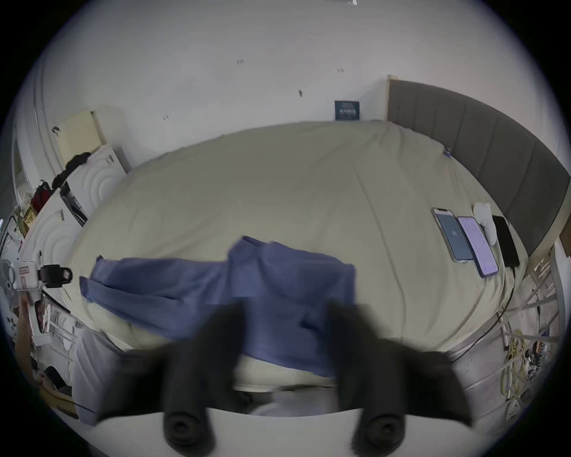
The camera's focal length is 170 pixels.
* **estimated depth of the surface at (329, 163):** 480 mm.
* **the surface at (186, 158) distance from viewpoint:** 754 mm.
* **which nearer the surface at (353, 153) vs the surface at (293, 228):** The surface at (293, 228).
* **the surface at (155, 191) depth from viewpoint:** 549 mm.
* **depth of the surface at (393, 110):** 822 mm.
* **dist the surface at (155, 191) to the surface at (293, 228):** 609 mm.
